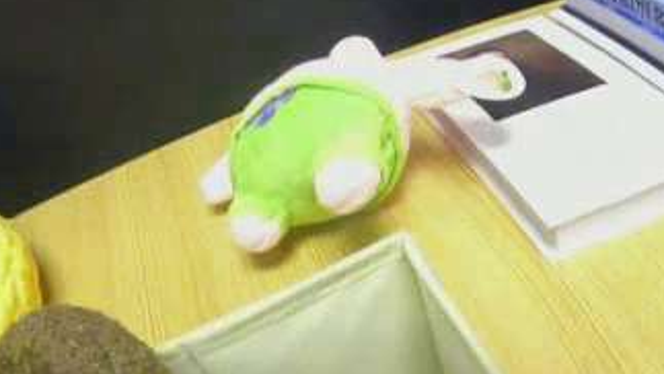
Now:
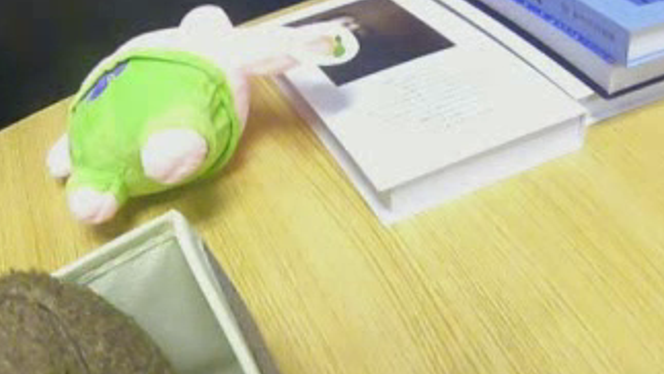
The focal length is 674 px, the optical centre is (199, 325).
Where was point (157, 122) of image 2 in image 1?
[331, 150]
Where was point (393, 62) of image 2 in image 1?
[550, 98]
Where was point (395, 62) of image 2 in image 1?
[551, 98]
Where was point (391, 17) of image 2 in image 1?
[540, 52]
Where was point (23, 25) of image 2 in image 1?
[168, 49]
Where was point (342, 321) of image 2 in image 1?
[512, 354]
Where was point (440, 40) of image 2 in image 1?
[590, 76]
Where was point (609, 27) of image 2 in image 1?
out of view
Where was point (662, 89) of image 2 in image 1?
out of view
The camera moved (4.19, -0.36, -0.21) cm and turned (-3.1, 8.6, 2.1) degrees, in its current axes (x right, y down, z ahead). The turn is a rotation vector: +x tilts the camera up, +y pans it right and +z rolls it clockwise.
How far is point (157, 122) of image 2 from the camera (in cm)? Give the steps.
Match in image 1: (331, 150)
Lens distortion: too large to triangulate
Depth by eye ~ 39.0 cm
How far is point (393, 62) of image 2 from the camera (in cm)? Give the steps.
Match in image 1: (550, 98)
Lens distortion: too large to triangulate
Depth by eye ~ 45.7 cm
